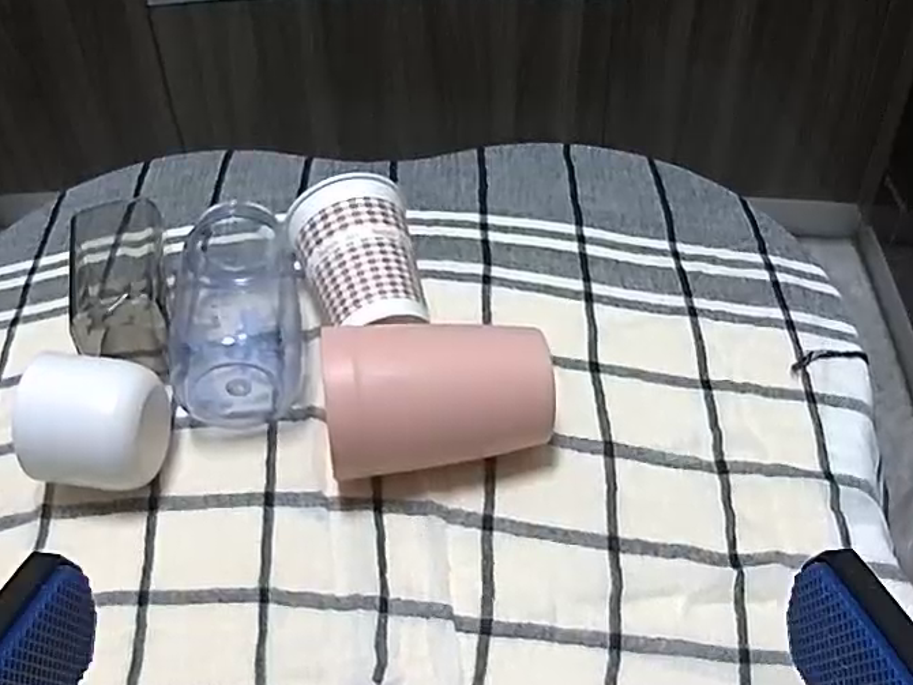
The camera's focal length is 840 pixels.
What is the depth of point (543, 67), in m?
1.02
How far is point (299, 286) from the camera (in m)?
0.50
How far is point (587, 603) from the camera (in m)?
0.36
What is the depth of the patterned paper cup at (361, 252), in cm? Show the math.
Physical size ≈ 6.5 cm
Opposite edges: (296, 266), (413, 241)
Apparent size = sqrt((413 - 296)^2 + (266 - 241)^2) = 120 px
Distance from the camera = focal length * physical size / apparent size = 840 * 6.5 / 120 = 45.5 cm
